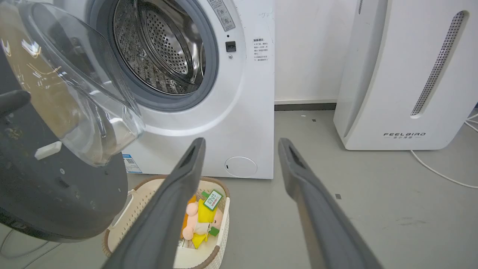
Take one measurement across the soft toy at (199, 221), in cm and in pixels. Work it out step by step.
True span ≈ 10.5 cm
Edge pixels: (185, 238), (209, 209)
Span in the image = sqrt((209 - 185)^2 + (238 - 209)^2) = 38 px
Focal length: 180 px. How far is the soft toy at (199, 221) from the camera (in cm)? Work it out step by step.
Distance from the camera = focal length * true span / span in the image = 180 * 10.5 / 38 = 49.7 cm
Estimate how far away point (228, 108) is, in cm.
51.3
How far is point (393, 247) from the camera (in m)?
0.472
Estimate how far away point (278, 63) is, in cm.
90.1
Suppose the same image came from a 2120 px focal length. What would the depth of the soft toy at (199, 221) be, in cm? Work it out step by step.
Distance from the camera = focal length * true span / span in the image = 2120 * 10.5 / 38 = 585.8 cm
